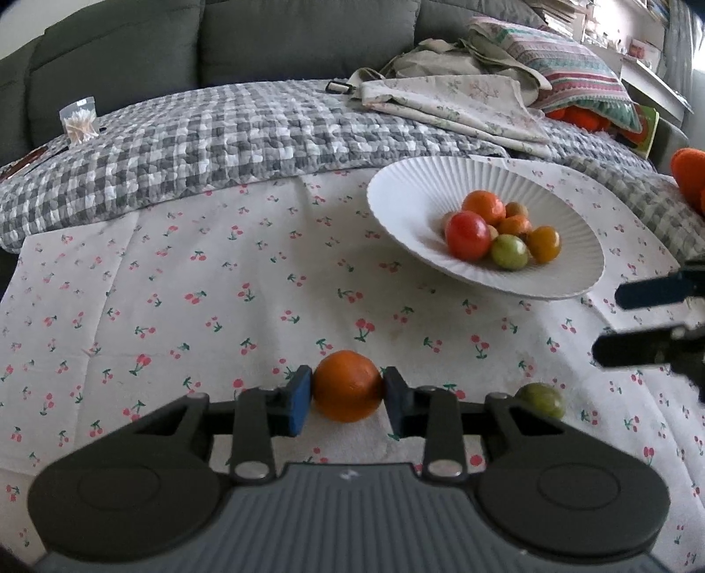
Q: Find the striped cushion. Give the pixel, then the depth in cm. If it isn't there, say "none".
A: (568, 71), 45 centimeters
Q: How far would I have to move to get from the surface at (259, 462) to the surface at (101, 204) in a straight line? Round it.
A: Approximately 39 centimeters.
